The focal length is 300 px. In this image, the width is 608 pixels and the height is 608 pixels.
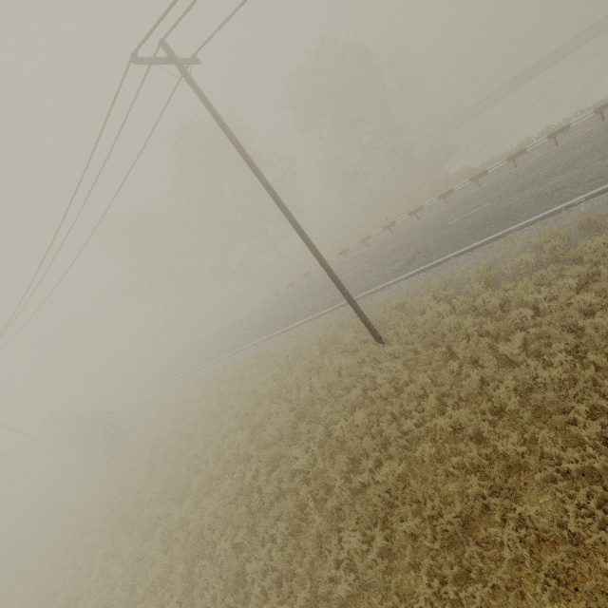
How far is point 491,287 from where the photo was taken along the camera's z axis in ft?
36.8

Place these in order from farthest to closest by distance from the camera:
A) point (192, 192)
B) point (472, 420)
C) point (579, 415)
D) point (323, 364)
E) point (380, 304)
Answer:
point (192, 192) → point (380, 304) → point (323, 364) → point (472, 420) → point (579, 415)

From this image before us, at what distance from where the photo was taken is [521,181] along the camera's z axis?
621 inches

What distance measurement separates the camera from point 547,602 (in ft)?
15.2

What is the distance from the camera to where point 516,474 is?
20.8ft

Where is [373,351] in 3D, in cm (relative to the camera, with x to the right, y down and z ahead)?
(277, 190, 1206)

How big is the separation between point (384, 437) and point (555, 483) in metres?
3.86

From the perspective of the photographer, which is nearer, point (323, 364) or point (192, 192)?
point (323, 364)

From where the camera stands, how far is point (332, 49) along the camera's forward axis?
3347cm

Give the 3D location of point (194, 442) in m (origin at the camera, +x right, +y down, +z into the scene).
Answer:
(-5.66, 7.13, 15.69)

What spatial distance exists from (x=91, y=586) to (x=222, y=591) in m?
7.77

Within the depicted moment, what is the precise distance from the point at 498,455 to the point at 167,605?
995 cm

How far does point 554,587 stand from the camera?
15.5 ft

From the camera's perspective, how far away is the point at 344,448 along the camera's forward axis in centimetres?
970

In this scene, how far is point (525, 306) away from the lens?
9.37 m

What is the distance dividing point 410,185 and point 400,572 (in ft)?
103

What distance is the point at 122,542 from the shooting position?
41.7 feet

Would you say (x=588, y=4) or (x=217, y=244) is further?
(x=588, y=4)

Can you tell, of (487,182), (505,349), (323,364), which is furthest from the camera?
(487,182)

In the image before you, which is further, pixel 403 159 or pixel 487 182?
pixel 403 159

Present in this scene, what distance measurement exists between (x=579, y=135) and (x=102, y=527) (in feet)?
102

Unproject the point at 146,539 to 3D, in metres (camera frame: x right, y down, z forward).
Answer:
(-6.17, 9.23, 11.94)

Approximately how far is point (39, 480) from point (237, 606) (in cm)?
3195
